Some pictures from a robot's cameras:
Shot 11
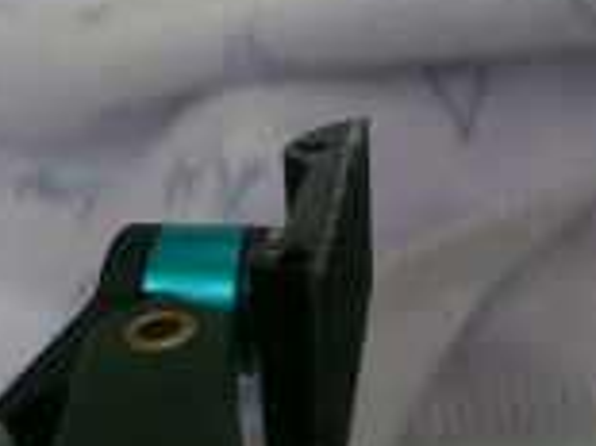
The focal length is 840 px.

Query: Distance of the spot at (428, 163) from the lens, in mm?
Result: 139 millimeters
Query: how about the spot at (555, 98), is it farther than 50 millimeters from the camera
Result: yep
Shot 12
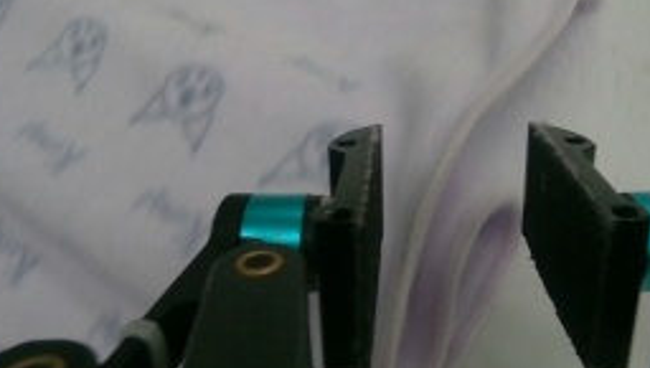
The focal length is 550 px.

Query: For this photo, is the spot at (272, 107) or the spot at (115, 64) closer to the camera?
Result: the spot at (272, 107)
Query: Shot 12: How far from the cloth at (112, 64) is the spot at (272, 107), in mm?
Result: 63 millimeters
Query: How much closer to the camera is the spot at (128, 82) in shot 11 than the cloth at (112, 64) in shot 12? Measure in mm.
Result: 25 millimeters
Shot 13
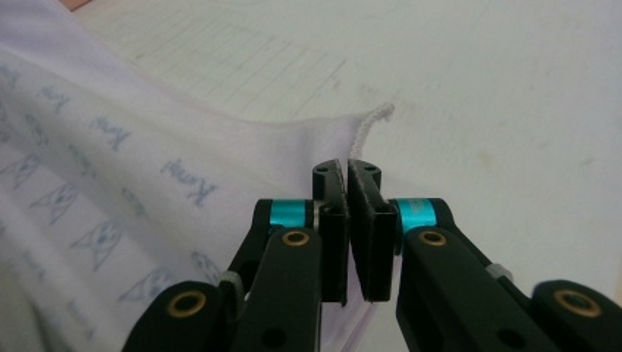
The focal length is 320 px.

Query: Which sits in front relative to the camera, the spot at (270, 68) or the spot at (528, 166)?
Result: the spot at (528, 166)
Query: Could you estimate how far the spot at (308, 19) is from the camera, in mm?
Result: 305 millimeters
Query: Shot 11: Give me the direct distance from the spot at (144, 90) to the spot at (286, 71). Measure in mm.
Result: 29 millimeters
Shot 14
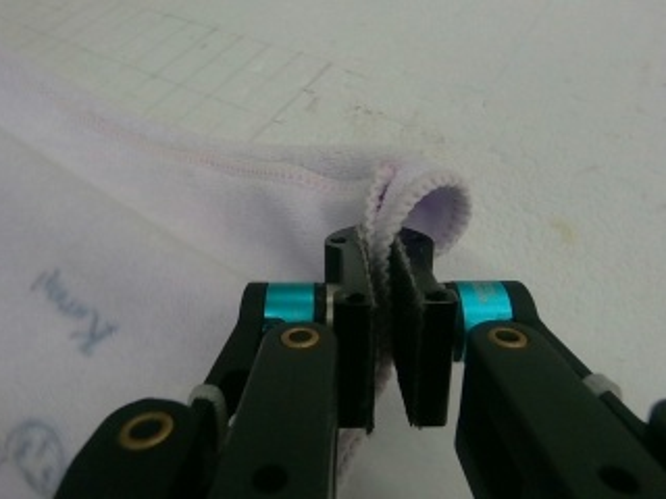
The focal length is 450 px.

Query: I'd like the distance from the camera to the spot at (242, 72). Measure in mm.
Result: 225 millimeters
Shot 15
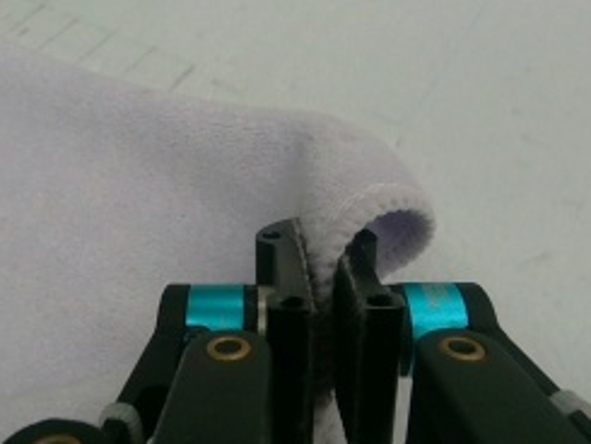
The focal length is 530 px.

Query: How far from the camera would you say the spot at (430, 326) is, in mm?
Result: 81 millimeters
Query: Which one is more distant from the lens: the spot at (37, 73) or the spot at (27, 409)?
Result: the spot at (37, 73)
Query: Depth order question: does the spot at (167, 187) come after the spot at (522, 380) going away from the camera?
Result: yep
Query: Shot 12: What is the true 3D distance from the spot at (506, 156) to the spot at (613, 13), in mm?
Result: 68 millimeters
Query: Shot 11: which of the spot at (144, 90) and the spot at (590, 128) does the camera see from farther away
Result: the spot at (144, 90)
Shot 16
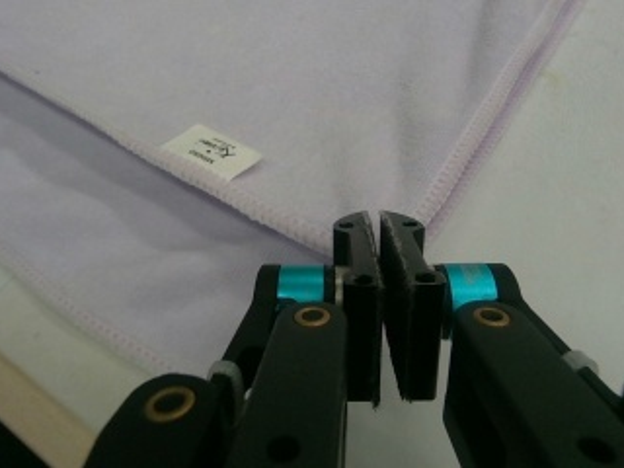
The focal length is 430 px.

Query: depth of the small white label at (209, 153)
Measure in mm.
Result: 169 millimeters
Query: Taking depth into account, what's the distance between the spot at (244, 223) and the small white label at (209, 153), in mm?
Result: 38 millimeters
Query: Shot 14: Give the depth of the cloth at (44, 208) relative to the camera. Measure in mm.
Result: 175 millimeters
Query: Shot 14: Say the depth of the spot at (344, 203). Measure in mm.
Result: 133 millimeters
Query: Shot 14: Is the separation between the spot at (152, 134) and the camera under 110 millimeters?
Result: nope
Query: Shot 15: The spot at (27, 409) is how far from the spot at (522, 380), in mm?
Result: 95 millimeters
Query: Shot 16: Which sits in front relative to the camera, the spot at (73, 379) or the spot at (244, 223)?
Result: the spot at (73, 379)
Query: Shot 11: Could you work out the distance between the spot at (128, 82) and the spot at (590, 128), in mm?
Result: 84 millimeters
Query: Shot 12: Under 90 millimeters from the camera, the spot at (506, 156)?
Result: nope
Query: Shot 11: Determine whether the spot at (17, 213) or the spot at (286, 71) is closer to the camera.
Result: the spot at (286, 71)
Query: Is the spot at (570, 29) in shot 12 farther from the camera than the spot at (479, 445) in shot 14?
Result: yep
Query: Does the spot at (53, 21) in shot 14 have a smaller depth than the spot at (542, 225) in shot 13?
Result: nope
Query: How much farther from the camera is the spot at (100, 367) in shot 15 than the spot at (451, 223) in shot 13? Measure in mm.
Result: 35 millimeters
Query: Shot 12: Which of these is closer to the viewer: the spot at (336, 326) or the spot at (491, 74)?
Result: the spot at (336, 326)
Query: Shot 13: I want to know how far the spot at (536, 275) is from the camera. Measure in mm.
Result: 150 millimeters
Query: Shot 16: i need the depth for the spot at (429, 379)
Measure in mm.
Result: 78 millimeters
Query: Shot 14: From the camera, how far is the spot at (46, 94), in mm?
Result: 217 millimeters
